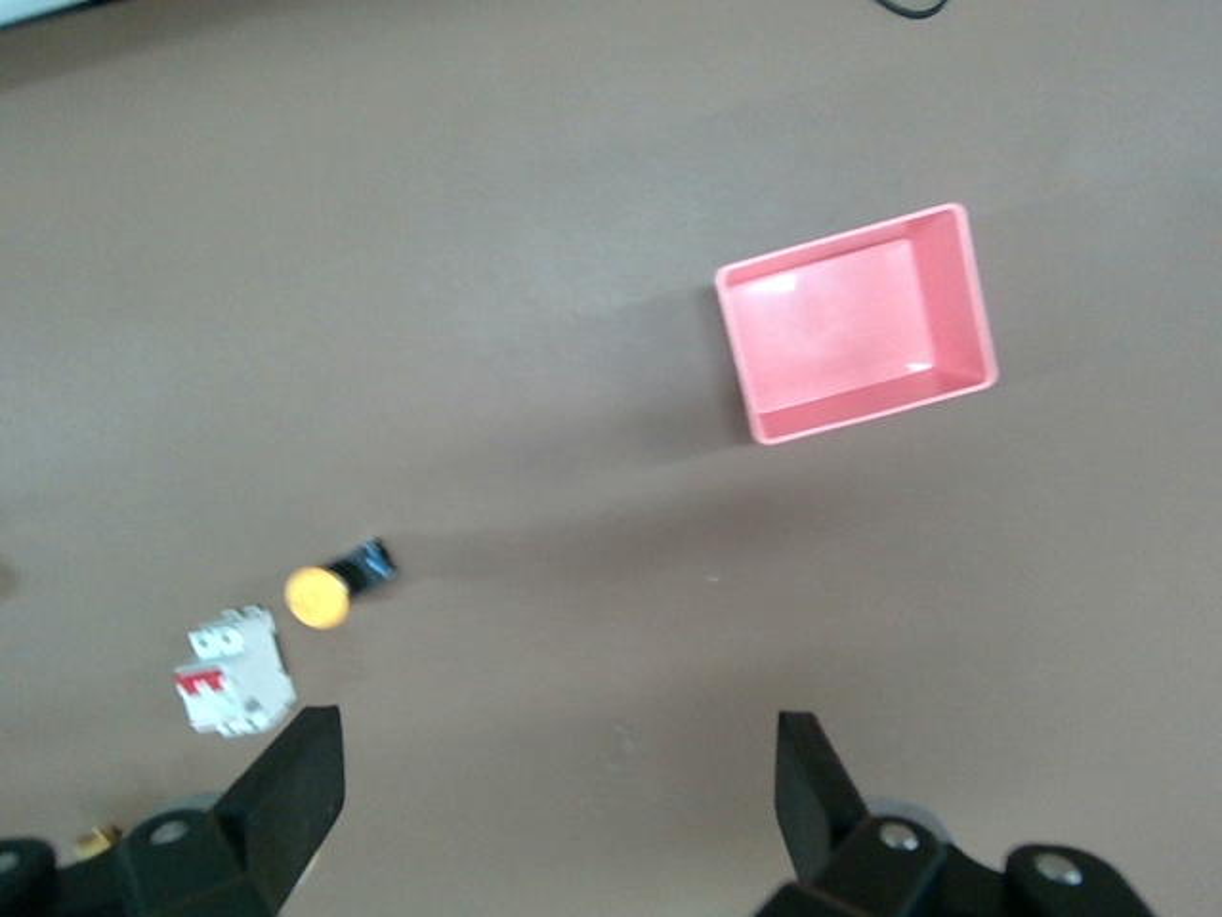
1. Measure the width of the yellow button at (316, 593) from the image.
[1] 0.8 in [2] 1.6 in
2
